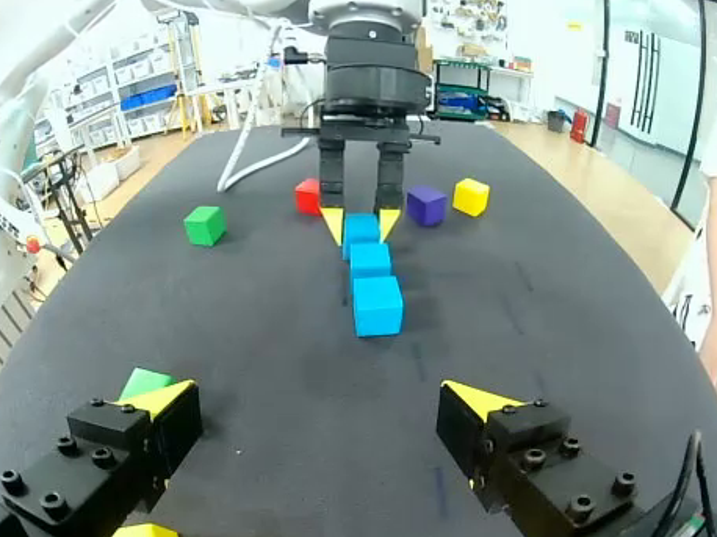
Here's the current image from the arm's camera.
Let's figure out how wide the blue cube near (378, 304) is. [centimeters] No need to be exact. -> Roughly 3 cm.
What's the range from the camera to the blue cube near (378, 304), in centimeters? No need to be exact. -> Roughly 21 cm.
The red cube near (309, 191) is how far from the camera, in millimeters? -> Roughly 347 mm.
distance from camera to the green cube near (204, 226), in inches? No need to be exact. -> Roughly 12 in.
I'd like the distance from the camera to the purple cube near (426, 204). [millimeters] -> Roughly 317 mm.
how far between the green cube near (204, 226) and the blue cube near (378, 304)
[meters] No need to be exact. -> Roughly 0.20 m.
